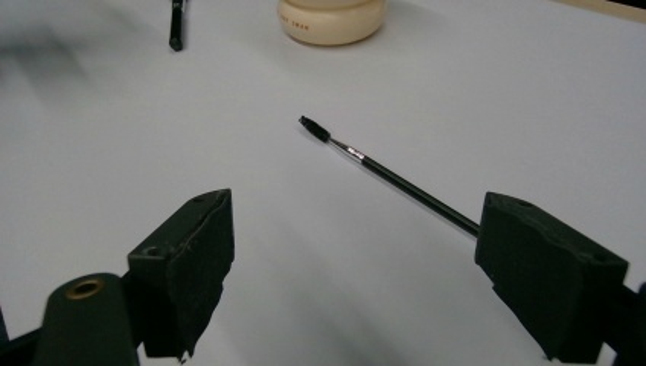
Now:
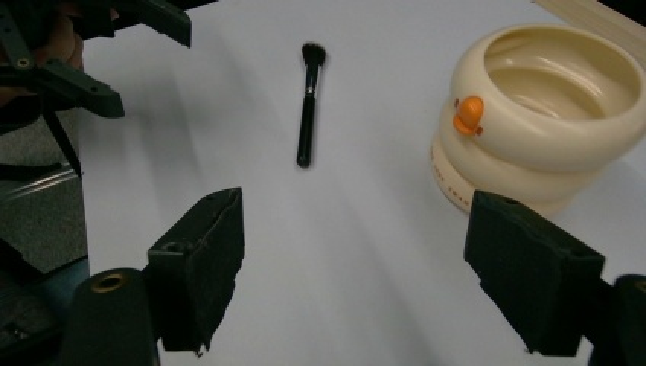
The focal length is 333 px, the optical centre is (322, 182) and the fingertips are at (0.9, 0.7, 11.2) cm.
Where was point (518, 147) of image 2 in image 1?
out of view
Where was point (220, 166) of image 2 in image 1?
[107, 71]
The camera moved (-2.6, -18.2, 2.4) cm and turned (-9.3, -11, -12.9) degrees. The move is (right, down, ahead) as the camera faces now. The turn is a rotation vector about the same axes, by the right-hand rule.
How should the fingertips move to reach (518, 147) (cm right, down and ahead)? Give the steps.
Match in image 1: out of view, so can't triangulate
Depth ≈ 16.8 cm
Right of the camera = (x − centre x) × depth / focal length = (518 − 322) × 16.8 / 333 = 9.9 cm
Down from the camera = (y − centre y) × depth / focal length = (147 − 182) × 16.8 / 333 = -1.8 cm
Offset = (right, down, depth) − fingertips = (9.9, -1.8, 16.8) − (0.9, 0.7, 11.2) = (9.0, -2.5, 5.6) cm
Would closing now pinch that exact spot? no
